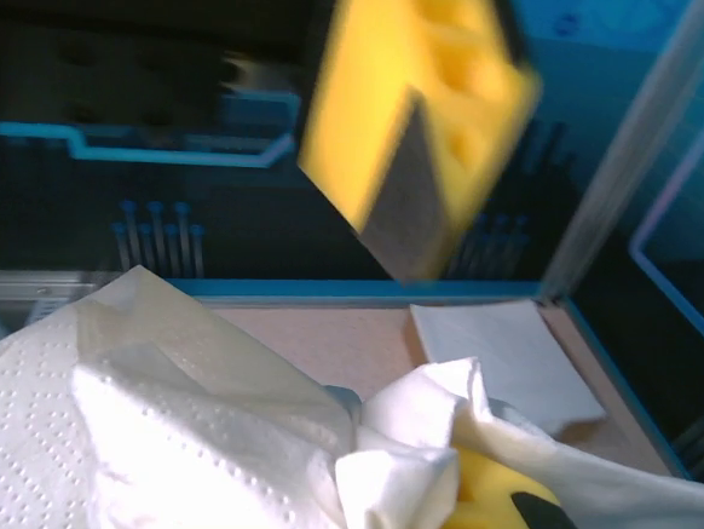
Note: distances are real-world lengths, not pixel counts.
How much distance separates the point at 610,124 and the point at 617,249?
0.202m

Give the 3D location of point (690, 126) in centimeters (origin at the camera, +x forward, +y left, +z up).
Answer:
(64.0, -46.0, 18.8)

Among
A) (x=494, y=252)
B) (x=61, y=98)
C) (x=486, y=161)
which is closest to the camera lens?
(x=486, y=161)

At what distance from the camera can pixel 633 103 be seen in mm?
675

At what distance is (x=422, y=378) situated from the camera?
8.4 centimetres

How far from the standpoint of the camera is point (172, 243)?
2.362 feet

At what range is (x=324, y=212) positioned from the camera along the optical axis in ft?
2.369

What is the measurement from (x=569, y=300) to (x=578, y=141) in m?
0.304

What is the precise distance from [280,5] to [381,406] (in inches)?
3.58

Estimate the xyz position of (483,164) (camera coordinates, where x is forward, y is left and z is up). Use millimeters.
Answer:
(71, -20, 15)

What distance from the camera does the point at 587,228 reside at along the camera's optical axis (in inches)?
31.24

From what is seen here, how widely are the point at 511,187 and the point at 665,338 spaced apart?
308 mm

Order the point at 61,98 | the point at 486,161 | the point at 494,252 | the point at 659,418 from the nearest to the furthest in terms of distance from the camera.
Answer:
the point at 486,161 → the point at 61,98 → the point at 659,418 → the point at 494,252

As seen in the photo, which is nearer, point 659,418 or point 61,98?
point 61,98

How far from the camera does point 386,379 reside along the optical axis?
65.8cm

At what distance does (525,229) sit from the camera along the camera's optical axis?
80.5 centimetres

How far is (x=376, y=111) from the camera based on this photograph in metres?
0.085

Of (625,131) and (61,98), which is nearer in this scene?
(61,98)

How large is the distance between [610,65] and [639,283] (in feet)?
1.053

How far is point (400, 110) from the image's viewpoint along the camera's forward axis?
0.254ft

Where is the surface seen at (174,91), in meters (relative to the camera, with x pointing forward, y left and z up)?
(0.114, 0.043, 0.042)

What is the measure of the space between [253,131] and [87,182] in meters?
0.237

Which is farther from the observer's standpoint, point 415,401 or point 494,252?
point 494,252
